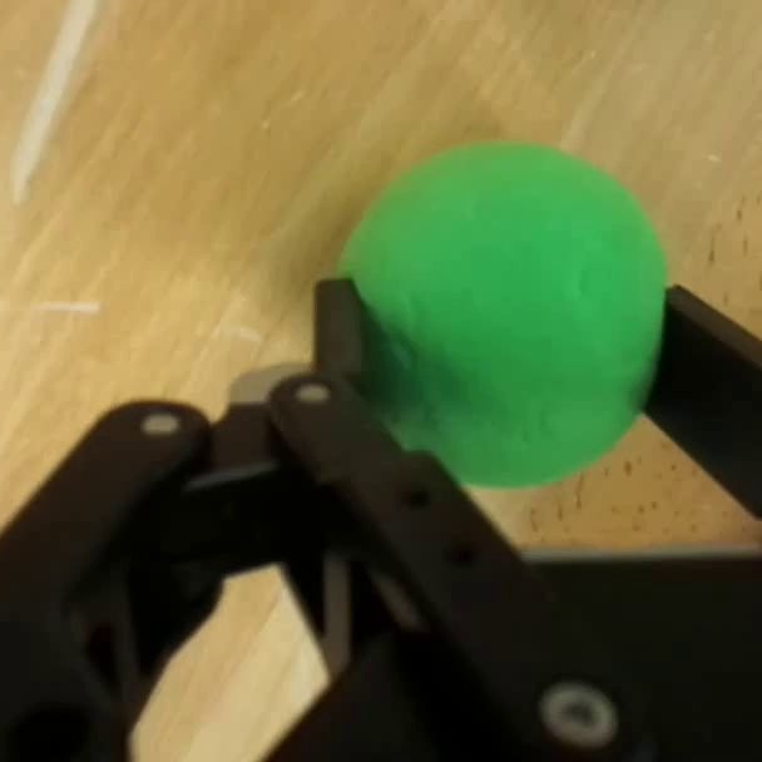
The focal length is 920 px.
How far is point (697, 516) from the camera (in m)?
0.208
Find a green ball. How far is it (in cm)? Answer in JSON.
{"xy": [501, 265], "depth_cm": 14.8}
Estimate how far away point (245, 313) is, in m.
0.178
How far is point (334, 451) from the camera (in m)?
0.106
